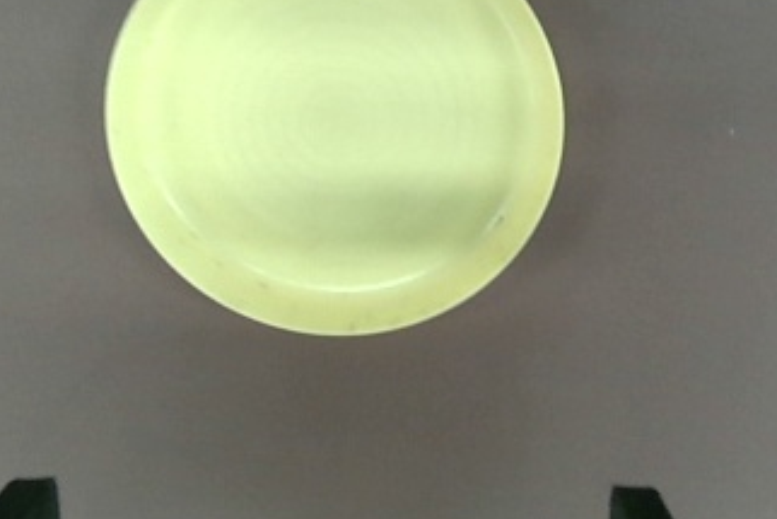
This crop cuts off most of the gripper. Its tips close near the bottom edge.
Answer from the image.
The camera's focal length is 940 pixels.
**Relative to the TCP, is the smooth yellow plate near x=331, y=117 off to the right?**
no

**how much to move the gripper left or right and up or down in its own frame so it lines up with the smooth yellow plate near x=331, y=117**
0.017 m left, then 0.053 m up

